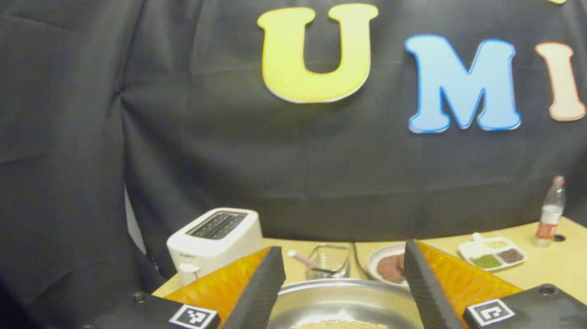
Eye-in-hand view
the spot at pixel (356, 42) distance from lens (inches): 25.1
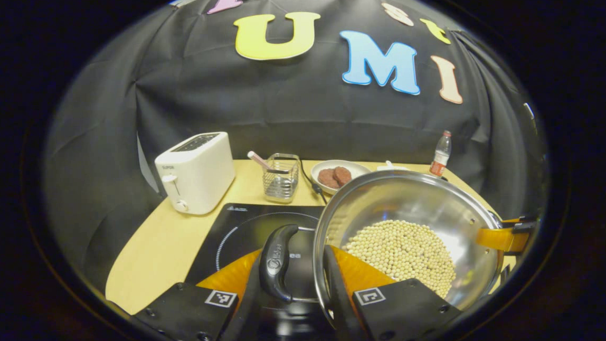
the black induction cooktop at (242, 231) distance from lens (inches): 10.7
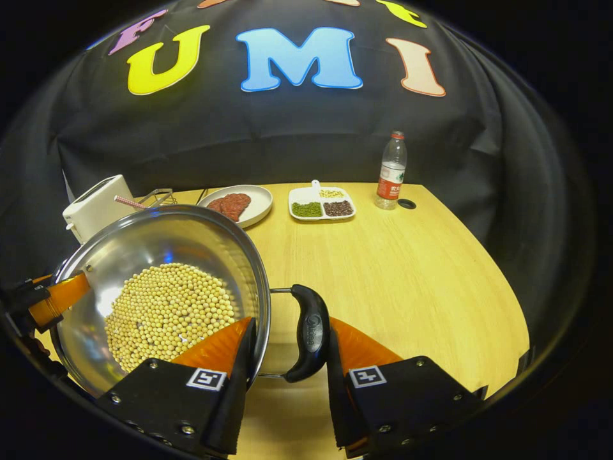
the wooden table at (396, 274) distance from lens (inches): 13.1
